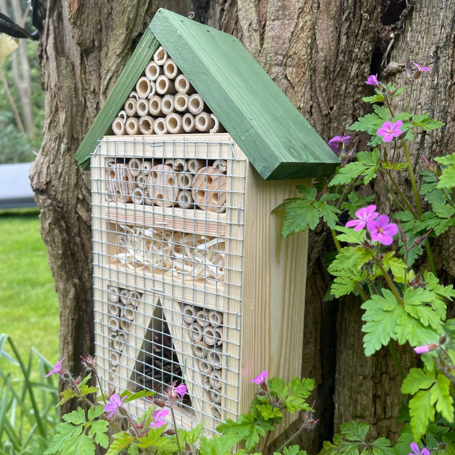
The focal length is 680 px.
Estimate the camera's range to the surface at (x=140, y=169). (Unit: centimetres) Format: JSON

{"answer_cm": 49.0}

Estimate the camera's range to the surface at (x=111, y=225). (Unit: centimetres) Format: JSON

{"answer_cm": 53.0}

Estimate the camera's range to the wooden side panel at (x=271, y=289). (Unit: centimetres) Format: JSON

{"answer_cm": 46.3}

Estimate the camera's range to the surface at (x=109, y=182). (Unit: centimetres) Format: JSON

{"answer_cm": 51.8}

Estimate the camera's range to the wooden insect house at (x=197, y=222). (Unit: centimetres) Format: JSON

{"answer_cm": 45.9}

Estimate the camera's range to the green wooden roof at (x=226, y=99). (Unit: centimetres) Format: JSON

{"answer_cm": 43.5}

